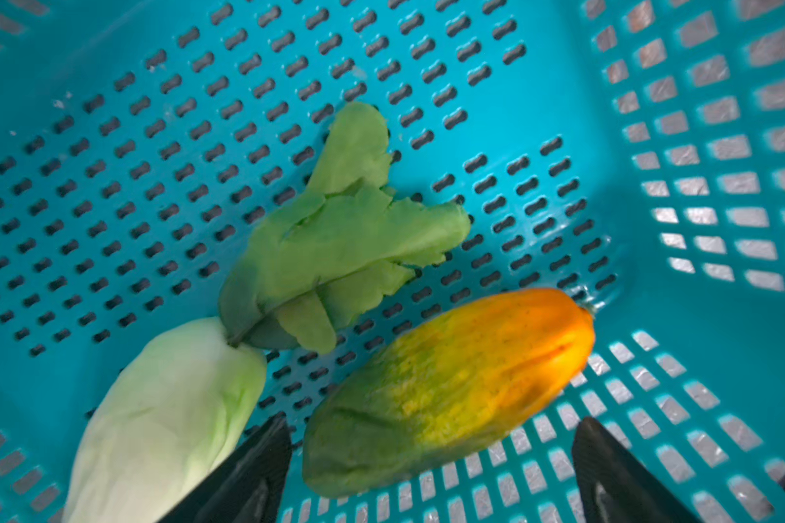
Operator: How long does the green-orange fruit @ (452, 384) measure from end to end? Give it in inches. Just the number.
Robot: 5.0
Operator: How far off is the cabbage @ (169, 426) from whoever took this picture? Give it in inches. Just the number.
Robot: 4.7
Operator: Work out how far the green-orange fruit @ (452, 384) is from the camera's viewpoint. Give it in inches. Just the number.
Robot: 4.7
